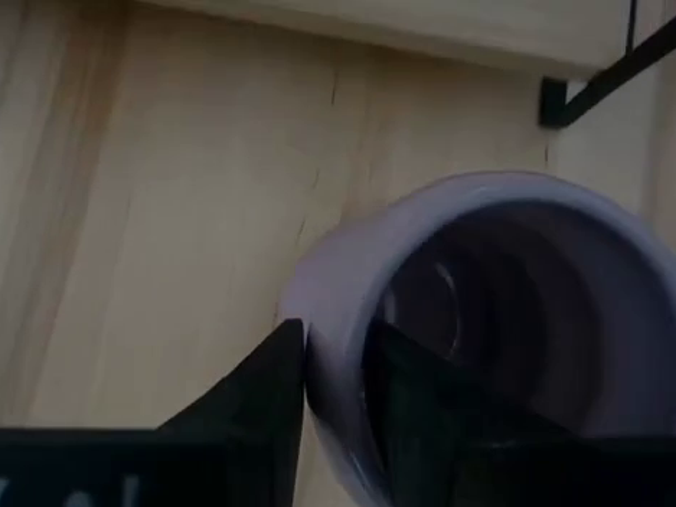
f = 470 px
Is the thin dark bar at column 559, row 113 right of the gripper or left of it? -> right
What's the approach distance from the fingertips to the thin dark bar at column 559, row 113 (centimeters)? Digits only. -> 11.9
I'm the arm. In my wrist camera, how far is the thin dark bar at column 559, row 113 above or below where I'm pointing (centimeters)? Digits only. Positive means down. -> -4.8
